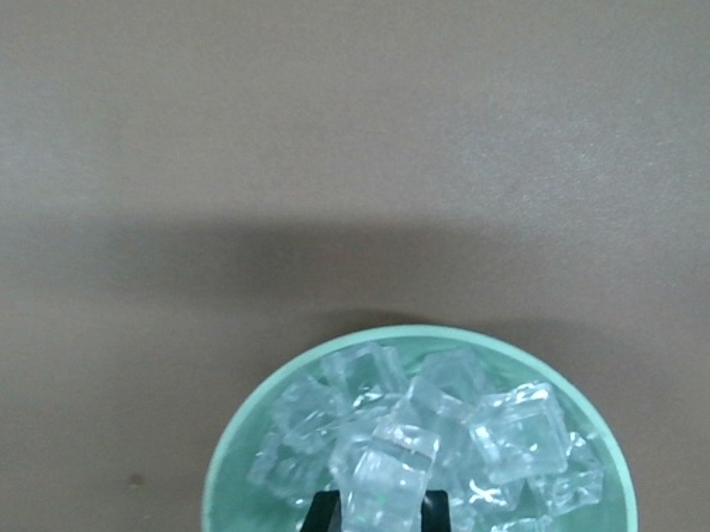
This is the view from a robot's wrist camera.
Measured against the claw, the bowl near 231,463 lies left.
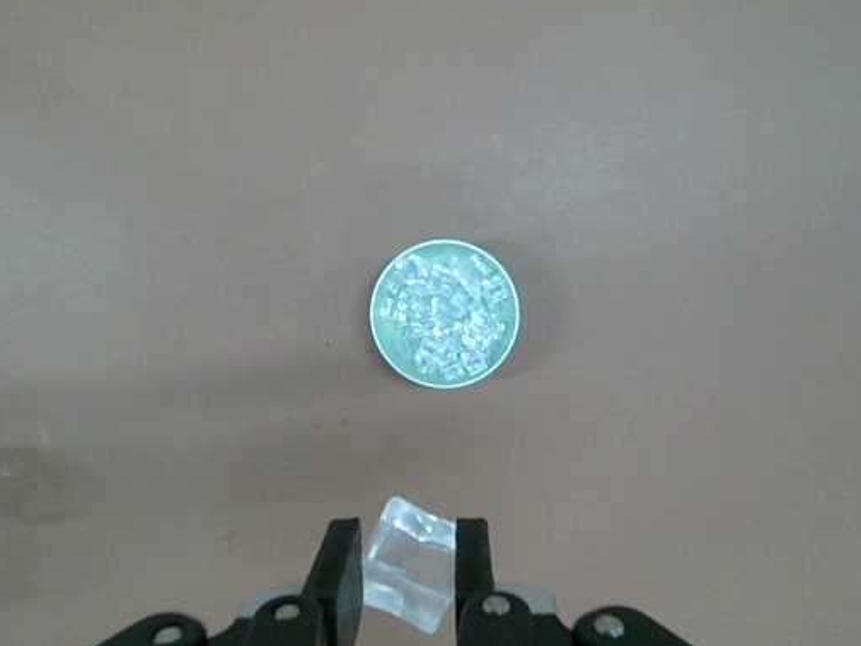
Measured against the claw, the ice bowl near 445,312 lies right.
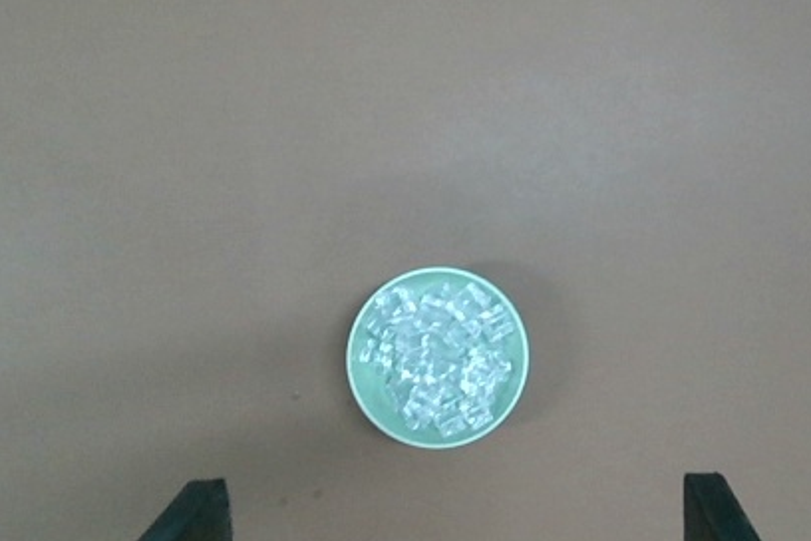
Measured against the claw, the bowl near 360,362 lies left.
